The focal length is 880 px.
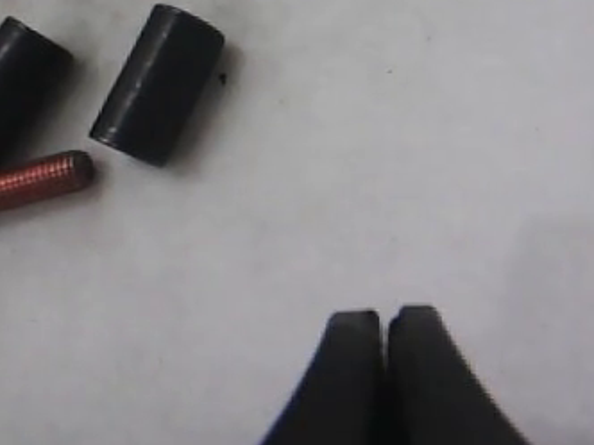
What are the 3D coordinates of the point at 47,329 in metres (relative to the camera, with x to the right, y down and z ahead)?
(-0.054, 0.023, 0.202)

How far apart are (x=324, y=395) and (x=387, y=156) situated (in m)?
0.097

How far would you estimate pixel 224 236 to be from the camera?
0.191 metres

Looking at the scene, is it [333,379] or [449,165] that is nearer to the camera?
[333,379]

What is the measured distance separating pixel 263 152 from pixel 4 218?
64 millimetres

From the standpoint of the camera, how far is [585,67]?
6.71 inches

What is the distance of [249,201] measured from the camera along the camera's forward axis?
0.626 feet

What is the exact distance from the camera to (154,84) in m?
0.188

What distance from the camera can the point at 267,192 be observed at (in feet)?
0.623

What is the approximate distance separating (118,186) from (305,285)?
1.99 inches

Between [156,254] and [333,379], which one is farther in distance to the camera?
[156,254]

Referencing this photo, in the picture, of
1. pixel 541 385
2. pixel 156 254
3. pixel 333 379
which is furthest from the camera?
pixel 156 254

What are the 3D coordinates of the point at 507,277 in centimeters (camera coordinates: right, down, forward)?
(4.0, 1.1, 16.9)

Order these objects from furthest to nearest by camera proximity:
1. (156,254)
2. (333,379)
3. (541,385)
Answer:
(156,254)
(541,385)
(333,379)

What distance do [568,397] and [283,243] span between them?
2.50 inches

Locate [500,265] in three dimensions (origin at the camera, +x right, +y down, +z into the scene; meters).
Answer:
(0.039, 0.008, 0.170)

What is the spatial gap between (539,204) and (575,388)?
0.034m

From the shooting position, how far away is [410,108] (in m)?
0.182

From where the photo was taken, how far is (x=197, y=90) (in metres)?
0.193

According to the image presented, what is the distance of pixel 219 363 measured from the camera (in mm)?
187

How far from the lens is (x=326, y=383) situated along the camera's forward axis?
9.3 cm

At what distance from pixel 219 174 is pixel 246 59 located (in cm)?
2.7
